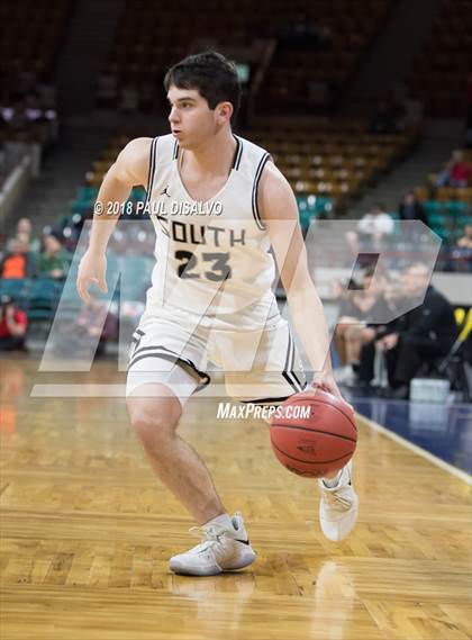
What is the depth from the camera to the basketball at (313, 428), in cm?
368.6
